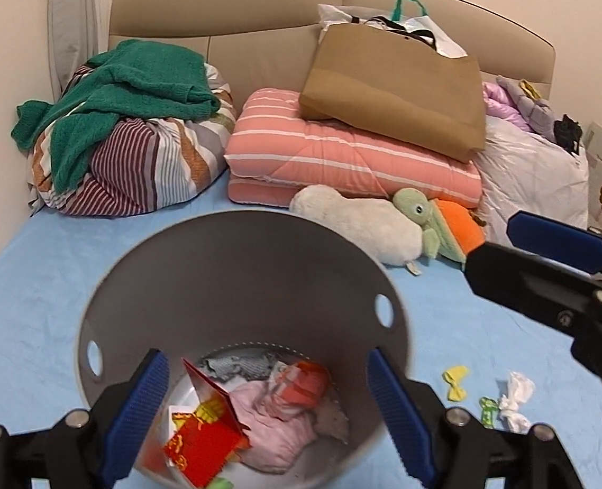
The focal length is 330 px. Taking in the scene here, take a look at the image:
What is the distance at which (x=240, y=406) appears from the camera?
0.363 meters

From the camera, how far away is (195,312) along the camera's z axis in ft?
1.052

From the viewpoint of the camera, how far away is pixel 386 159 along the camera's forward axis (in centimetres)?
66.7

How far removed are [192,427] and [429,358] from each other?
0.384 m

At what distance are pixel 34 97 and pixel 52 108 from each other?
0.289ft

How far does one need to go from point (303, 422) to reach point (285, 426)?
0.025 m

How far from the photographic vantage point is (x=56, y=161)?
23.46 inches

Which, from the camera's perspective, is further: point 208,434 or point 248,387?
point 248,387

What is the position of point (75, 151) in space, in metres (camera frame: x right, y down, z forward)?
(-0.502, -0.224, 0.588)

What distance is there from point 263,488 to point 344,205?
0.507m

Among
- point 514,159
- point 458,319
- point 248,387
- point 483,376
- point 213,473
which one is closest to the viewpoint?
point 213,473

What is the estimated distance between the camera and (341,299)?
28.6cm

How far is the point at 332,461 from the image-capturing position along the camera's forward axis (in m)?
0.339

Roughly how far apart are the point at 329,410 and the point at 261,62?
3.359ft

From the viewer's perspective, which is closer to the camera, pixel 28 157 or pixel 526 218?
pixel 526 218

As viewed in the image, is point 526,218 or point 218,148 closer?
point 526,218

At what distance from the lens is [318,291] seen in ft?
0.995

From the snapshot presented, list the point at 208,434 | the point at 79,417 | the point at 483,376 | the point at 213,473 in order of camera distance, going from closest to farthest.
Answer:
the point at 79,417
the point at 213,473
the point at 208,434
the point at 483,376

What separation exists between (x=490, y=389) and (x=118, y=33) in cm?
147.5

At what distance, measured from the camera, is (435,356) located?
497 mm

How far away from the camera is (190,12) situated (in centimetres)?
85.8

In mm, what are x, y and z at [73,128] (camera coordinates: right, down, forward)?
(-510, -283, 580)

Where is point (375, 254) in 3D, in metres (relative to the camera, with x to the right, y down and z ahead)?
(0.143, 0.018, 0.615)
